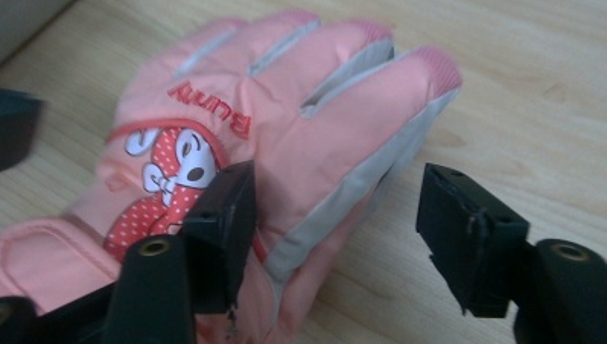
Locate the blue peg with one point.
Not in view
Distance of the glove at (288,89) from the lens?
0.095 meters
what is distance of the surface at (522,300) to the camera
0.066 meters
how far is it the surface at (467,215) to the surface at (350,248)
0.095 meters
